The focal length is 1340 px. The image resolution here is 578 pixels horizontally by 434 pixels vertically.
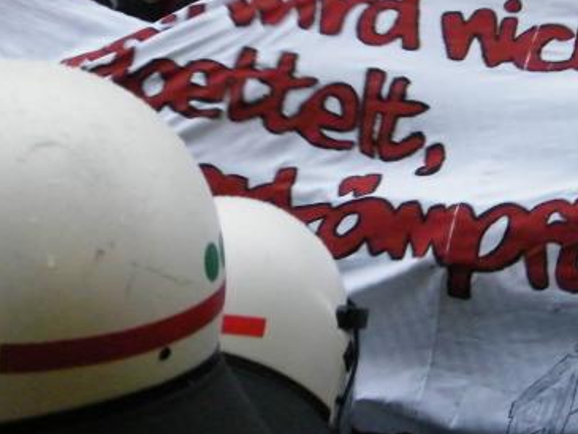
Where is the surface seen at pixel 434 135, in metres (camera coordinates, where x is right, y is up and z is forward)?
(0.35, 0.20, 3.23)

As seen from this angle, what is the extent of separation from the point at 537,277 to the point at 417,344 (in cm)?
30

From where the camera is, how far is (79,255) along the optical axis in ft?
4.08

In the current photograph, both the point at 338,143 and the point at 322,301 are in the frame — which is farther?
the point at 338,143

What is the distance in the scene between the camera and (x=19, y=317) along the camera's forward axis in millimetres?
1233

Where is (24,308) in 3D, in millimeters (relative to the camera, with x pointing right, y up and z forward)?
(-238, -82, 1233)

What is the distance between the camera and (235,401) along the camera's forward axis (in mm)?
1380

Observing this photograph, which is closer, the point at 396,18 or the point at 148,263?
the point at 148,263

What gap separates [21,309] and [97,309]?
0.07 meters

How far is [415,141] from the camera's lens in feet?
10.6

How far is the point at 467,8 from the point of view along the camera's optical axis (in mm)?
3446

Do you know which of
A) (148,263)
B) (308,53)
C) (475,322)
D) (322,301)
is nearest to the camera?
(148,263)

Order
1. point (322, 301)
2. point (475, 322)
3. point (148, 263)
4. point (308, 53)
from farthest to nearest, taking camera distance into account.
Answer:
point (308, 53)
point (475, 322)
point (322, 301)
point (148, 263)

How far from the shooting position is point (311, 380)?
2.03 m

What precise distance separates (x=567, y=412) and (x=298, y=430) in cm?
98

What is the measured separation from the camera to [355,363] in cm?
216

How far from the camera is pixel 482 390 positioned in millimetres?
2843

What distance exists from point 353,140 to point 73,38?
102 centimetres

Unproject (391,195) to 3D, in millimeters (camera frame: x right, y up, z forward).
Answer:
(240, 50, 3117)

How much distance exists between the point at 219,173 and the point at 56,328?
6.97ft

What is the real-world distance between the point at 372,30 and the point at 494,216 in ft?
2.44

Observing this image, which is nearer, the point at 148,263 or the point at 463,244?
the point at 148,263

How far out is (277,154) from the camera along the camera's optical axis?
10.9 feet
